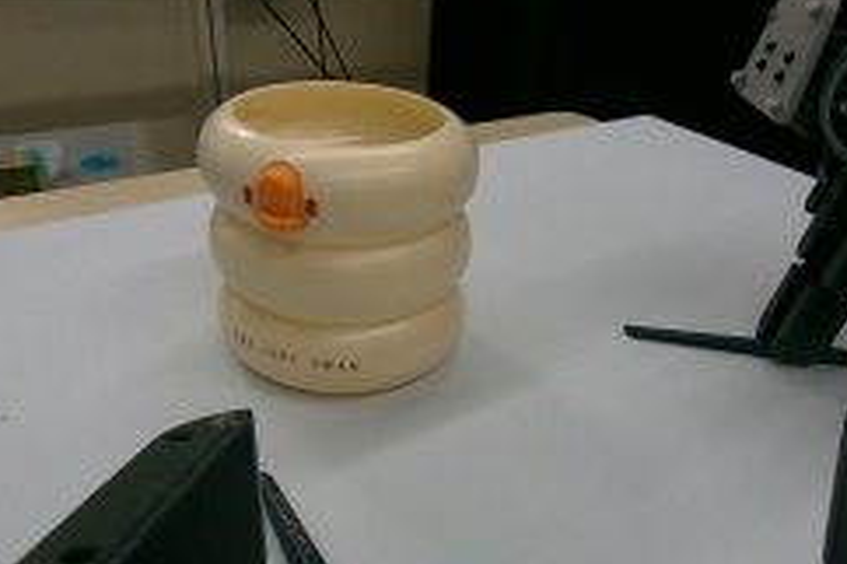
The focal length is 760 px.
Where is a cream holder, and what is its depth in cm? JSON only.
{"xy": [341, 162], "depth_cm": 24.8}
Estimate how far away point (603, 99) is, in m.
1.307
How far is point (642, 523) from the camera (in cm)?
26.3
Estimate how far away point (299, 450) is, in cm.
27.6
